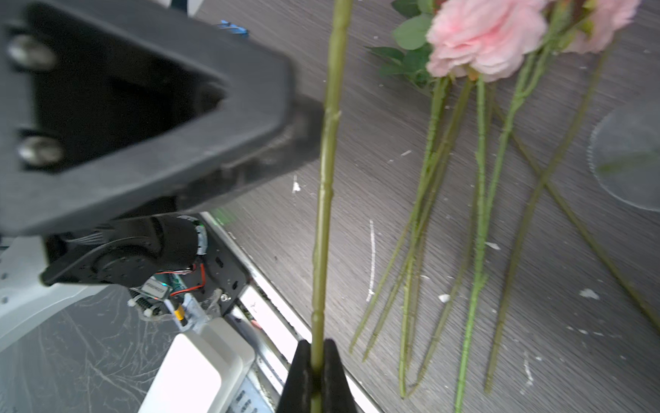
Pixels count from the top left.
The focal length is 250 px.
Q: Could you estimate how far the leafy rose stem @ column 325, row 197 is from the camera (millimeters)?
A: 77 mm
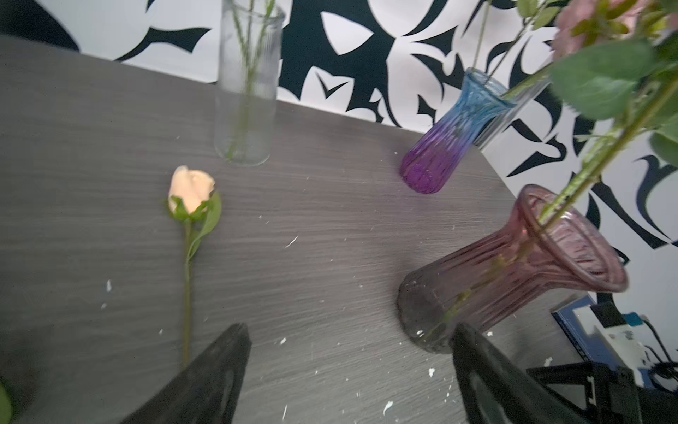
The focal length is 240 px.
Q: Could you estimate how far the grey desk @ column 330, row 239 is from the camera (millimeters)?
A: 364 mm
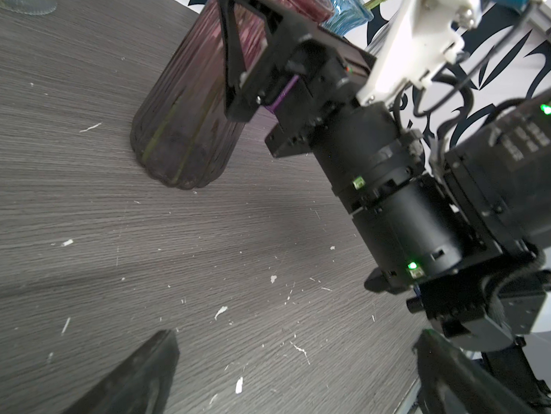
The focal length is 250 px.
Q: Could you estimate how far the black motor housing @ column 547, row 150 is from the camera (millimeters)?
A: 101 mm
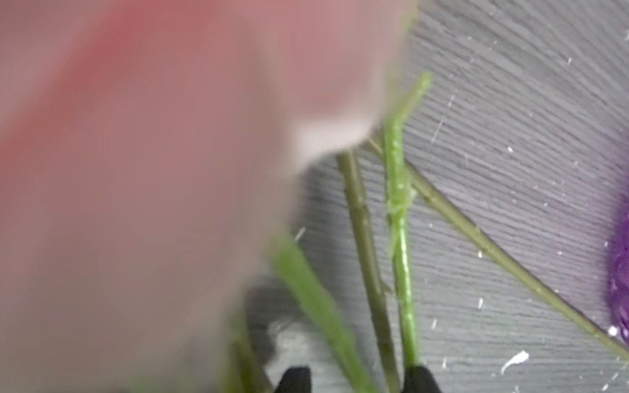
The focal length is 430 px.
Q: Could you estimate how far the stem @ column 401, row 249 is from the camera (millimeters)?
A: 119 mm
